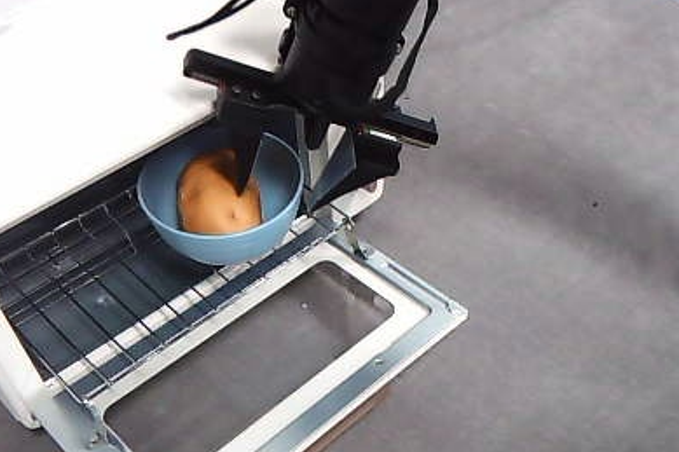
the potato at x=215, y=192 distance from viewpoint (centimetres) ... 59
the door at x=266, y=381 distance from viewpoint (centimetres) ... 63
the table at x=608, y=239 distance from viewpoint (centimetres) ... 71
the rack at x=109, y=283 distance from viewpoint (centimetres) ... 65
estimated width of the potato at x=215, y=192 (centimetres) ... 6
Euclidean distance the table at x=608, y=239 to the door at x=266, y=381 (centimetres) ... 33
